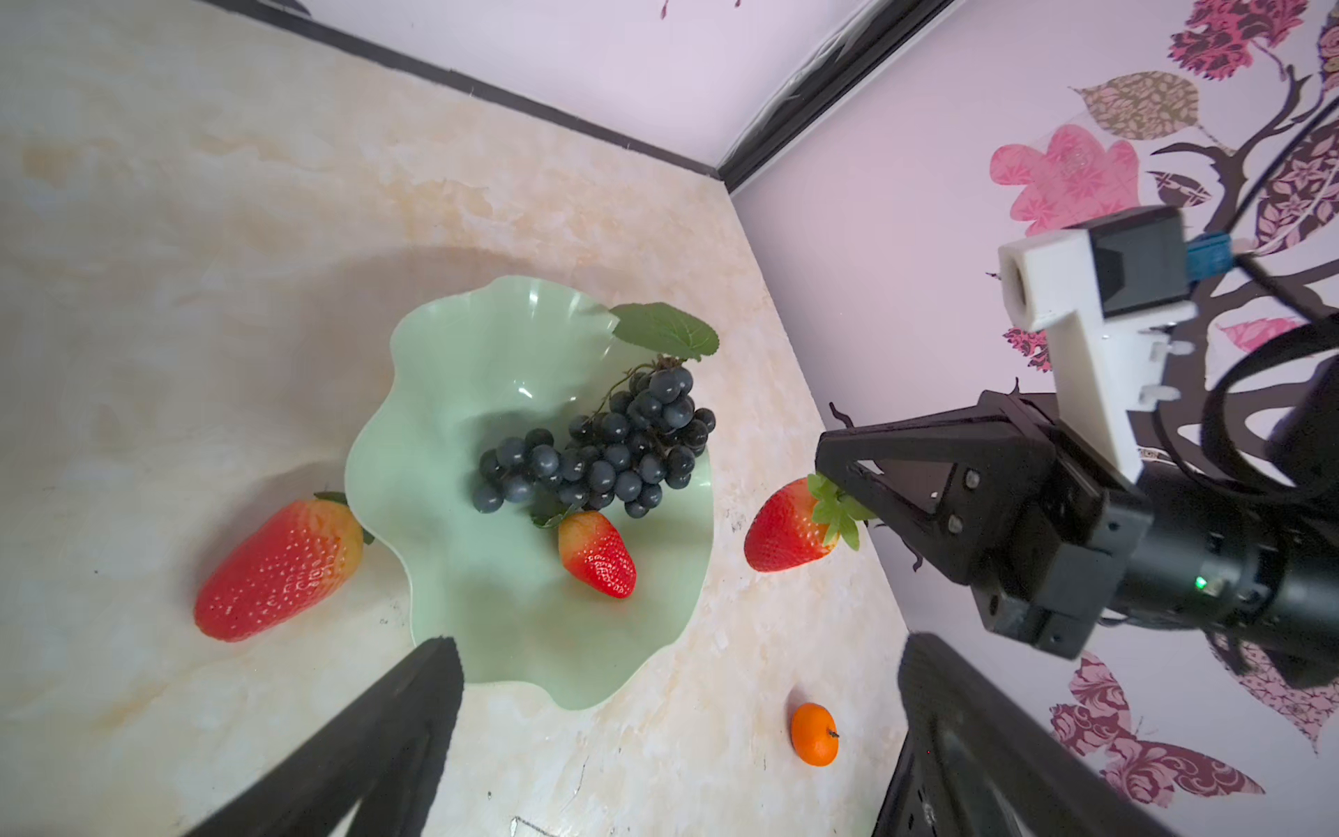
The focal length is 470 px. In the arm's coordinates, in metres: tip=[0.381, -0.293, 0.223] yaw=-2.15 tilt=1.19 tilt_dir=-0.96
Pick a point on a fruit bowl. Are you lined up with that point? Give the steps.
Fruit bowl: pixel (509, 356)
Spot straight below the gripper: (375, 703)
Error right in the image ~ 0.013 m
Error up in the image ~ 0.177 m
Image right, in the arm's axes = (cos(yaw), sin(yaw)) = (cos(-2.15), sin(-2.15)) = (-0.547, -0.837)
Image up, in the arm's axes = (-sin(yaw), cos(yaw)) = (0.837, -0.547)
Move = error right * image right + error up * image up = 0.013 * (-0.547, -0.837) + 0.177 * (0.837, -0.547) = (0.141, -0.108) m
Goal = tip + move = (0.381, -0.293) + (0.141, -0.108) = (0.522, -0.401) m
Length of the move = sqrt(0.141**2 + (-0.108)**2) = 0.178 m
Lined up (within 0.02 m)? 0.178 >= 0.02, so no
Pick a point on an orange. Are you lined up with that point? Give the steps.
Orange: pixel (816, 736)
Spot straight below the gripper: (375, 703)
Error right in the image ~ 0.335 m
Error up in the image ~ -0.020 m
Image right, in the arm's axes = (cos(yaw), sin(yaw)) = (cos(-2.15), sin(-2.15)) = (-0.547, -0.837)
Image up, in the arm's axes = (-sin(yaw), cos(yaw)) = (0.837, -0.547)
Move = error right * image right + error up * image up = 0.335 * (-0.547, -0.837) + (-0.020) * (0.837, -0.547) = (-0.200, -0.269) m
Goal = tip + move = (0.381, -0.293) + (-0.200, -0.269) = (0.181, -0.562) m
Length of the move = sqrt((-0.200)**2 + (-0.269)**2) = 0.335 m
Lined up (within 0.02 m)? 0.335 >= 0.02, so no
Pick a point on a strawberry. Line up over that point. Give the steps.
Strawberry: pixel (290, 565)
Spot straight below the gripper: (375, 703)
Error right in the image ~ -0.054 m
Error up in the image ~ 0.045 m
Image right, in the arm's axes = (cos(yaw), sin(yaw)) = (cos(-2.15), sin(-2.15)) = (-0.547, -0.837)
Image up, in the arm's axes = (-sin(yaw), cos(yaw)) = (0.837, -0.547)
Move = error right * image right + error up * image up = -0.054 * (-0.547, -0.837) + 0.045 * (0.837, -0.547) = (0.067, 0.021) m
Goal = tip + move = (0.381, -0.293) + (0.067, 0.021) = (0.448, -0.272) m
Length of the move = sqrt(0.067**2 + 0.021**2) = 0.070 m
Lined up before moving (within 0.02 m)? 0.070 >= 0.02, so no
